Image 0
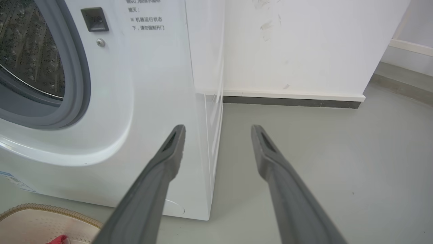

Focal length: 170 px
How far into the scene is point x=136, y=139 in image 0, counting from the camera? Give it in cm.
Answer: Its depth is about 25.1 cm.
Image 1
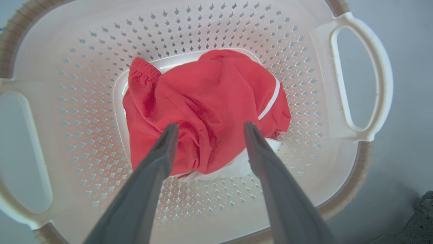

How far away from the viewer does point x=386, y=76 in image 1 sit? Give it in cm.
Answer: Around 13.8 cm.
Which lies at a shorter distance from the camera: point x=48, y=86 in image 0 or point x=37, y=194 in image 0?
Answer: point x=48, y=86 in image 0
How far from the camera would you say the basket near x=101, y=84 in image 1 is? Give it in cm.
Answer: Roughly 20.3 cm from the viewpoint.
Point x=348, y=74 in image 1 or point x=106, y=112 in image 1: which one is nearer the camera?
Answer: Point x=106, y=112 in image 1 is nearer the lens.
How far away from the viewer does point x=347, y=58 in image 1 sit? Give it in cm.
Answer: Looks like 30.6 cm.
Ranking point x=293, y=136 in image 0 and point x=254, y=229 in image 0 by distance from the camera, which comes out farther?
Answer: Point x=293, y=136 in image 0 is further away.
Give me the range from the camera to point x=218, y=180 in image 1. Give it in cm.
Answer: Close to 24.0 cm.
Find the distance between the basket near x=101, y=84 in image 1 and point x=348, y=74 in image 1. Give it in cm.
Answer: Around 40.7 cm, point to point.
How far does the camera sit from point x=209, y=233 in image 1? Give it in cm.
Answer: 16.1 cm from the camera.
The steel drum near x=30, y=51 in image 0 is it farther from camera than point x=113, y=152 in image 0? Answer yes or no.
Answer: yes
